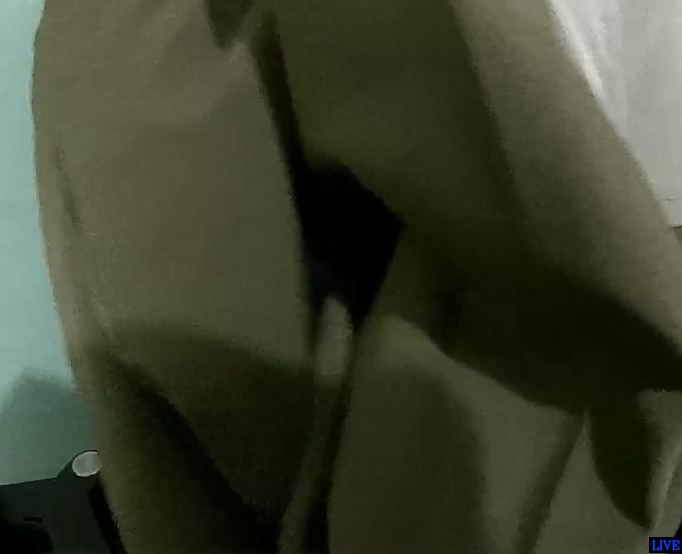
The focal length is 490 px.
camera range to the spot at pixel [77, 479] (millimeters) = 76
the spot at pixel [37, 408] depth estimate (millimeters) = 112
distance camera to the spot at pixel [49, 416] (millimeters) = 113
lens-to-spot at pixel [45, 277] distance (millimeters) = 123
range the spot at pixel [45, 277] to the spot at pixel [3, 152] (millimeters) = 46
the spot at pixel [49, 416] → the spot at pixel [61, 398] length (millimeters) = 7
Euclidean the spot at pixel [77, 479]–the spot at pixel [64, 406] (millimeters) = 46
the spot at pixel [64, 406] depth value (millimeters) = 115
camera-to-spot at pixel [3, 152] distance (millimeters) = 128
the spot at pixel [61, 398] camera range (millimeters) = 115
